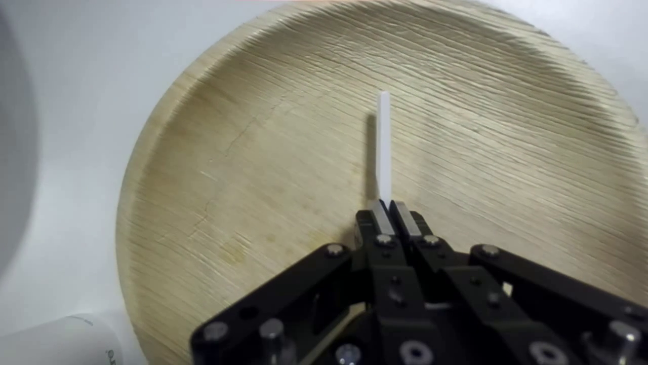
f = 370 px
- At what distance from the camera does the spot at pixel (431, 311) appear (mm)? Format: JSON
- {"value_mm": 94}
- What depth does the camera see the white spoon near (384, 146) at (mm)? Format: JSON
- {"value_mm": 176}
- I wonder if the spot at pixel (82, 205) is further away from the camera than the spot at pixel (154, 200). Format: JSON
- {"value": true}
- From the viewpoint of this shot, is the white cup near (66, 342) under 400 mm away? Format: JSON
- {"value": true}
- Checking: how far is the spot at pixel (191, 34) from my camera right now (mm)? Format: JSON
- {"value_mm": 212}
- Which is the far one, the spot at pixel (168, 280) or the spot at pixel (19, 55)? Format: JSON
- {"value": "spot at pixel (19, 55)"}
